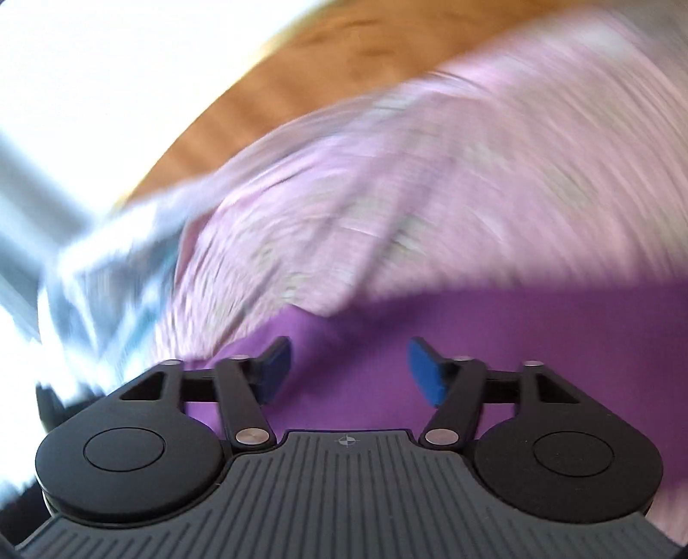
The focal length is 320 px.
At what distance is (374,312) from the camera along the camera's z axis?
297 millimetres

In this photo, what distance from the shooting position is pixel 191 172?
0.58 m

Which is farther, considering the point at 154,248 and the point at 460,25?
the point at 154,248

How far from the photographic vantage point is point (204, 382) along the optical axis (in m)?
0.08

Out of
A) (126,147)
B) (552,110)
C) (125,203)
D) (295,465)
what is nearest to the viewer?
(295,465)

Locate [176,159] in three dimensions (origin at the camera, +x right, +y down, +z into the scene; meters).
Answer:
(-0.344, -0.222, 0.557)

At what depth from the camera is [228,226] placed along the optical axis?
0.61 meters

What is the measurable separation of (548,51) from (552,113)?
115 mm

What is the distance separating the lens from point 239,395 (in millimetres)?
72

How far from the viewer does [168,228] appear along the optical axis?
1.848 feet

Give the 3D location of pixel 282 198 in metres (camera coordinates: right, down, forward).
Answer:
(-0.108, -0.120, 0.527)

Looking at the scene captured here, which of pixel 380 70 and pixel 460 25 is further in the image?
pixel 380 70

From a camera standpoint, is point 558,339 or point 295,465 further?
point 558,339

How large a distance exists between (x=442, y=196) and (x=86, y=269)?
2.710 ft

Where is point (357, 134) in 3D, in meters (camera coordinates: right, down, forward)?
(0.017, -0.211, 0.475)

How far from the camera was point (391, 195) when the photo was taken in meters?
0.37

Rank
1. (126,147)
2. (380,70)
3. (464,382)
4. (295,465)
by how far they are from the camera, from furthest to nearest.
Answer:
1. (126,147)
2. (380,70)
3. (464,382)
4. (295,465)

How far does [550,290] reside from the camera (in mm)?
207

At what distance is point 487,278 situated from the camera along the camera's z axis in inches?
9.71

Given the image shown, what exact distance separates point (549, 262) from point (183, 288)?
63.0 cm

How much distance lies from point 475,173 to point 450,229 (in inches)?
3.03

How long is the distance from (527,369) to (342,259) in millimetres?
293

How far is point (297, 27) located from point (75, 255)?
0.73 metres
